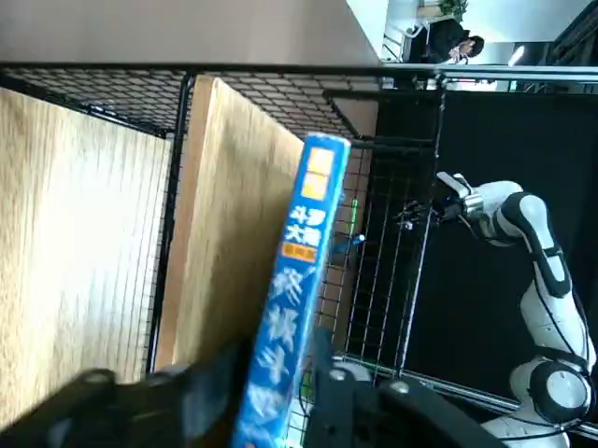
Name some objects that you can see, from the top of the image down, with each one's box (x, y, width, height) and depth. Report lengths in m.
- wooden board: [157, 77, 146, 289]; 0.169 m
- wooden board: [0, 90, 169, 337]; 0.259 m

